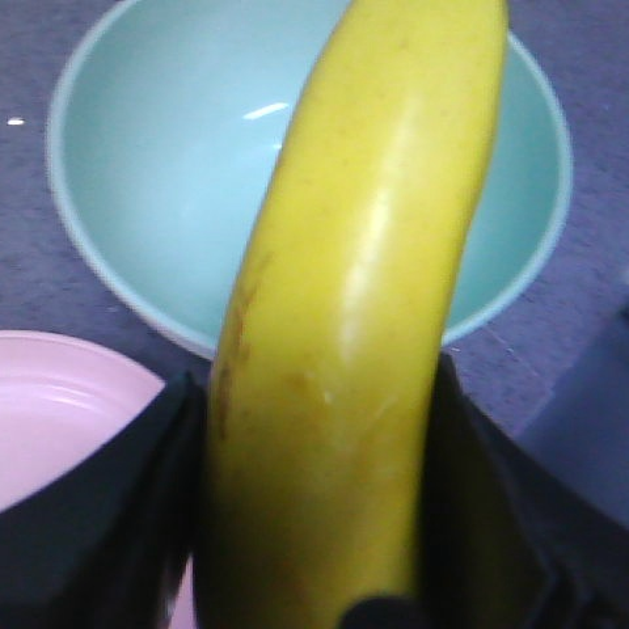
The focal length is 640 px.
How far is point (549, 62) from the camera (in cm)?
42.1
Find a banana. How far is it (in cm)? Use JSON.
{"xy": [323, 370], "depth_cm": 9.7}
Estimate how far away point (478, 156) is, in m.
0.110
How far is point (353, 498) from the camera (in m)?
0.098
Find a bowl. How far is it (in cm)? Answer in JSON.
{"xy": [174, 98], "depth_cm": 30.3}
